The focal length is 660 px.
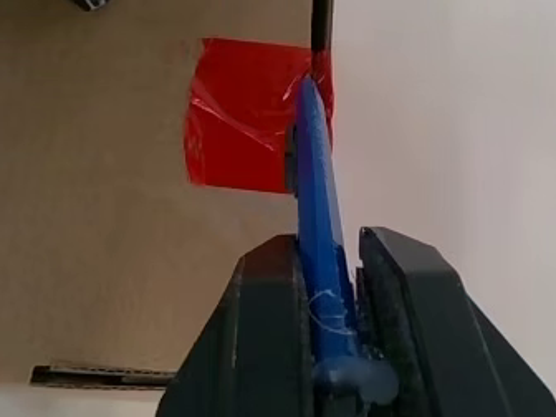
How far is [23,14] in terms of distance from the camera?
17.4 centimetres

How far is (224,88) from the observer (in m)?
0.172

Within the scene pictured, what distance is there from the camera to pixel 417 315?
0.227 feet

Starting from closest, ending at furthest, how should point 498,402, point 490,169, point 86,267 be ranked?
point 498,402
point 86,267
point 490,169

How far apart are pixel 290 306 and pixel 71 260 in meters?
0.100

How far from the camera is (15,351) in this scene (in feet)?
0.493

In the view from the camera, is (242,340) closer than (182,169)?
Yes

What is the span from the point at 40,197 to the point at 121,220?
2.1 cm

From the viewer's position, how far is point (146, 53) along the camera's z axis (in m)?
0.174

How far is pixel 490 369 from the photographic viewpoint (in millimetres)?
64

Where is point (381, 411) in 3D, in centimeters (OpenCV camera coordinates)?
(1.0, 2.0, 6.5)

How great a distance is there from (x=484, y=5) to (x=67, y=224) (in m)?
0.188

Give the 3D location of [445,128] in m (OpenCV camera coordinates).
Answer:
(0.062, -0.030, 0.242)

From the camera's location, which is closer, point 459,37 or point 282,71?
point 282,71

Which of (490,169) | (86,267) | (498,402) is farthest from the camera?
(490,169)

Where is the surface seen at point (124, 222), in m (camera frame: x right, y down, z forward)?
(-0.037, 0.003, 0.161)

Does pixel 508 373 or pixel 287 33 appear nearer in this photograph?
pixel 508 373

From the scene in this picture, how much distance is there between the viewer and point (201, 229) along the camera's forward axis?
16.1 centimetres

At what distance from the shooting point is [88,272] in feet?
0.514

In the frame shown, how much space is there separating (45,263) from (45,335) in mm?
17

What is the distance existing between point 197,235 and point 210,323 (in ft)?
0.287

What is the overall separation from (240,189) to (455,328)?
0.334 ft

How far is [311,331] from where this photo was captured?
0.075 m
